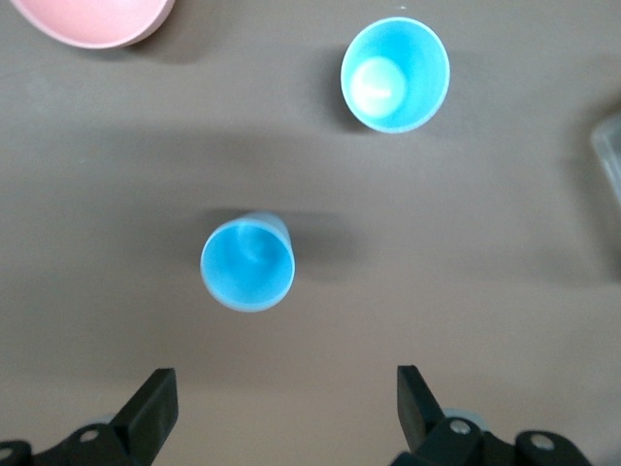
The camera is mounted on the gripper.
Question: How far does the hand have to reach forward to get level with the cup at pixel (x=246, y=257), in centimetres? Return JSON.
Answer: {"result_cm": 23.1}

